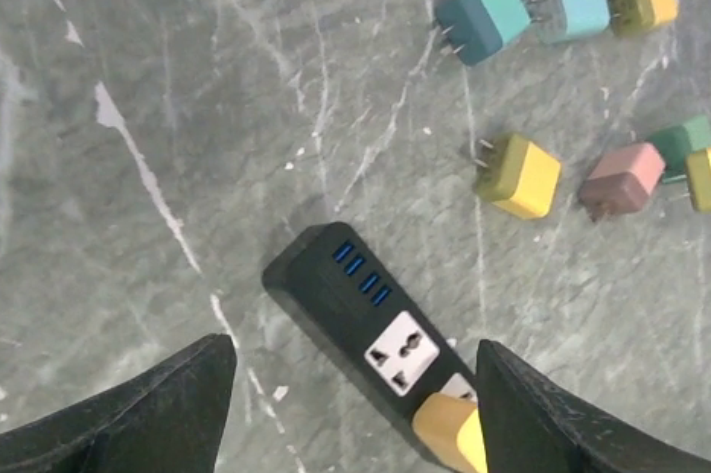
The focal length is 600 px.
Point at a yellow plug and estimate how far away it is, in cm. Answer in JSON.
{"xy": [448, 420], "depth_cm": 29.7}
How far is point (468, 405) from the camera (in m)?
0.297
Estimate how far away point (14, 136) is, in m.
0.261
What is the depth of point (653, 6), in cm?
42.6
